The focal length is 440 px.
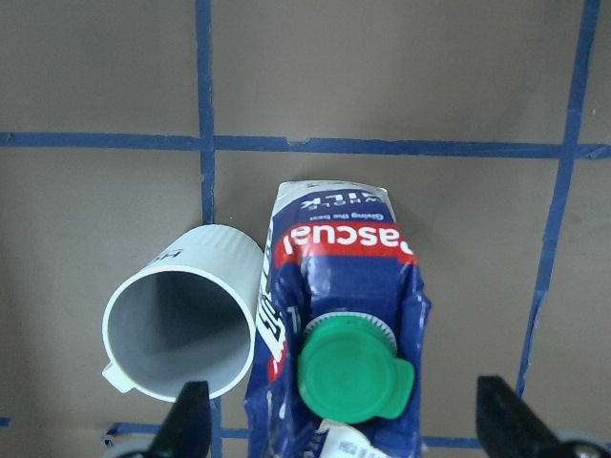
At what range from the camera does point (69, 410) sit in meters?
0.366

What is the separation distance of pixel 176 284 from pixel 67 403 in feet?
0.487

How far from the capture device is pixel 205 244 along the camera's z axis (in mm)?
269

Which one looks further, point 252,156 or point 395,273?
point 252,156

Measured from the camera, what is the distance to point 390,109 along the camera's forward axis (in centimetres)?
29.3

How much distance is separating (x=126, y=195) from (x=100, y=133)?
45 mm

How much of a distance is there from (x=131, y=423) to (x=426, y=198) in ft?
0.979

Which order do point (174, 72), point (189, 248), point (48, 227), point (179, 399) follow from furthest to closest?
point (48, 227), point (174, 72), point (189, 248), point (179, 399)

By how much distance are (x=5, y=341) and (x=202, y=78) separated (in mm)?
261

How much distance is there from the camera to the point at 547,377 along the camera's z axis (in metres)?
0.344

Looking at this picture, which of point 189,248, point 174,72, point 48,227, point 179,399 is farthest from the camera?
point 48,227

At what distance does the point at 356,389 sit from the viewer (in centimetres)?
13.2

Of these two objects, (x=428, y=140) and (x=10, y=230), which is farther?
(x=10, y=230)

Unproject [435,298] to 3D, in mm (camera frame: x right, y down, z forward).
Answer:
(95, 51, 328)

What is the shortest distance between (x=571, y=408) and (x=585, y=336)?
0.065 m

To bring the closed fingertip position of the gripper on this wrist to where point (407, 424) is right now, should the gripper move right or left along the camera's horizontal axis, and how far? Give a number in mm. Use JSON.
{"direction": "right", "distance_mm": 19}

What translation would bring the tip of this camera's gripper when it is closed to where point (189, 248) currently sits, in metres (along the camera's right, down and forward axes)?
(-0.081, -0.046, 0.101)

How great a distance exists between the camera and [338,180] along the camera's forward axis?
30.6 centimetres

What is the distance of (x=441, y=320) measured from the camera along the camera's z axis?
333 mm

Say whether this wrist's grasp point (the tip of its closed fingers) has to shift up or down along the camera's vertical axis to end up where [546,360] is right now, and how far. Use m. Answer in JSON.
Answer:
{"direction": "down", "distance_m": 0.043}

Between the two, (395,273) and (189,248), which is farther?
(189,248)

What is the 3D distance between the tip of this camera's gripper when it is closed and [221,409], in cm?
23.6

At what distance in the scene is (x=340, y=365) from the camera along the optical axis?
0.131 metres

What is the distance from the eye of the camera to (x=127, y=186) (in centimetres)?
31.2

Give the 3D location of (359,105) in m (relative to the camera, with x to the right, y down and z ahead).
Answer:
(0.034, -0.082, 0.293)

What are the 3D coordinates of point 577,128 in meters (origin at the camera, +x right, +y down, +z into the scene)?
(0.178, -0.067, 0.292)

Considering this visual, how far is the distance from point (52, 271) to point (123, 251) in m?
0.058
